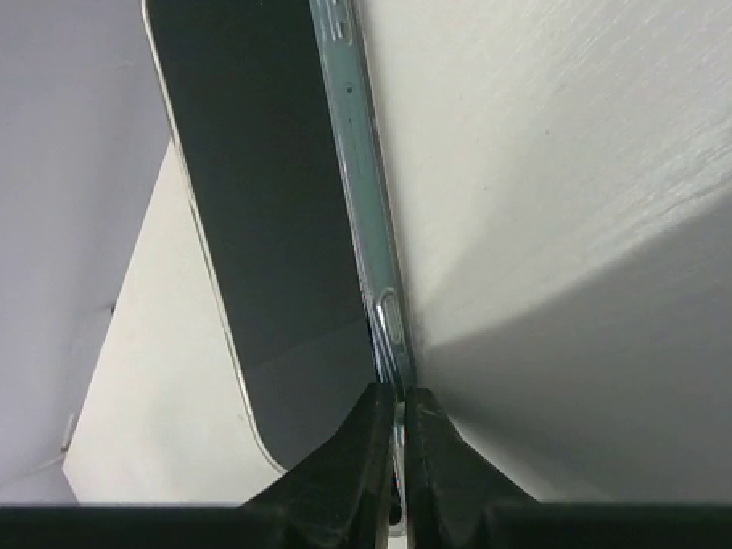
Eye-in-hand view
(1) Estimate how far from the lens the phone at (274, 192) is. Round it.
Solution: 0.15 meters
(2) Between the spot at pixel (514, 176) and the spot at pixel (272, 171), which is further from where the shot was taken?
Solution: the spot at pixel (272, 171)
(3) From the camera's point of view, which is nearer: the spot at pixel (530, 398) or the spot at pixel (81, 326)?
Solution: the spot at pixel (530, 398)
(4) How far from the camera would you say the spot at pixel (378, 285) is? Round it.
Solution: 0.13 meters
